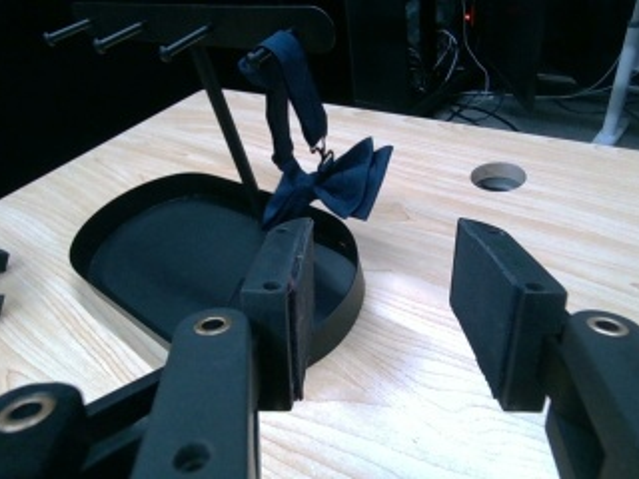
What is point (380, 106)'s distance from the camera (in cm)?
172.4

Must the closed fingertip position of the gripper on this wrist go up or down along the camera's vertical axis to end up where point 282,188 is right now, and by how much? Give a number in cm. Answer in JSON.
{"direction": "up", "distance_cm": 4.2}

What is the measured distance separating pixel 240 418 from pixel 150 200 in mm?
460

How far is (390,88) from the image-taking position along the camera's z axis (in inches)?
65.01

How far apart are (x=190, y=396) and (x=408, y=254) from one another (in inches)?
11.81

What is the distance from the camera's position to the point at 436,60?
1769 millimetres

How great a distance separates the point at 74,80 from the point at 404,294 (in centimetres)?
77.5

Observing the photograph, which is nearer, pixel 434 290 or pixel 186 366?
pixel 186 366

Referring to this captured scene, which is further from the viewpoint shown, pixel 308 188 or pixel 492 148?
pixel 492 148

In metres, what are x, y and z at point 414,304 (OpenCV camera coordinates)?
(0.068, 0.046, 0.305)

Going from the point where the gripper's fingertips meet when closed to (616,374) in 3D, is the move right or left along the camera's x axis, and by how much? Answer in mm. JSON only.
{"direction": "right", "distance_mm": 23}

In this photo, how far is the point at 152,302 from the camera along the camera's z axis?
1.200ft

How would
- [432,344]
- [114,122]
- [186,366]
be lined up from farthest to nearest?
[114,122] → [432,344] → [186,366]

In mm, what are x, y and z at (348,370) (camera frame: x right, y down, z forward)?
(19, 84, 277)

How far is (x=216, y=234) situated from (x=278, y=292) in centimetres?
35.7

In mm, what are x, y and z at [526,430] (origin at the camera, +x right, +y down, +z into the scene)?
(111, 102, 224)

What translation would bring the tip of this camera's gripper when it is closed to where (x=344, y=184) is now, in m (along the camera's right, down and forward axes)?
(-0.001, -0.040, 0.157)

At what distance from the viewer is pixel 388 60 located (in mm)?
1586

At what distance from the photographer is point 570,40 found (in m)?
1.70

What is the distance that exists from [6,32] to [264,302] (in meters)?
0.86

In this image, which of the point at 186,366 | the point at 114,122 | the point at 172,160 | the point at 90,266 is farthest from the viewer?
the point at 114,122

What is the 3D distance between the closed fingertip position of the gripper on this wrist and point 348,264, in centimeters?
23.5

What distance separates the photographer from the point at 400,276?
32.8 centimetres

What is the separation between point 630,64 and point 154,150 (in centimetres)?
141.9

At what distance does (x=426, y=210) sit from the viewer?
38.0cm

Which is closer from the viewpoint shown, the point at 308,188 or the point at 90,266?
the point at 308,188

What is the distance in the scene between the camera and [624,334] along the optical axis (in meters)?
0.06
